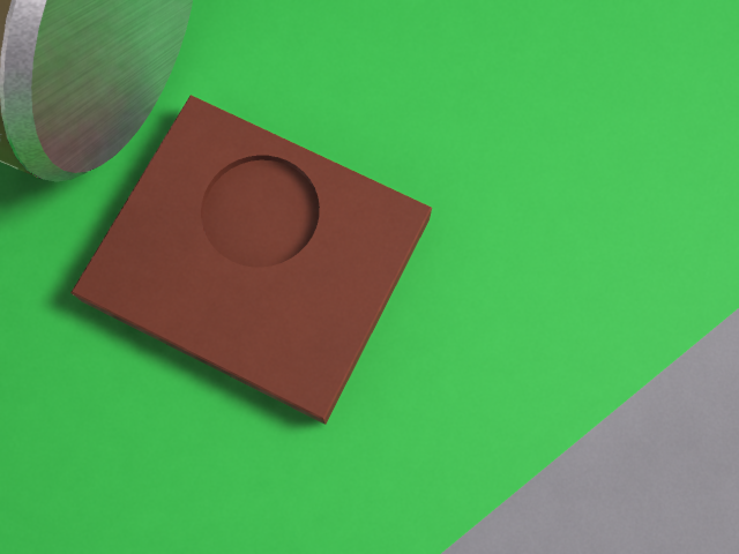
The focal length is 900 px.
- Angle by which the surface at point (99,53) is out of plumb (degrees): 0
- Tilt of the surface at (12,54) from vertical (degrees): 33
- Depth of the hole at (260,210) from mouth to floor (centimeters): 0.3
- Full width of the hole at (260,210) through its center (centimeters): 3.2
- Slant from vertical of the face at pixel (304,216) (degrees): 90
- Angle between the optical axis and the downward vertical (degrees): 15
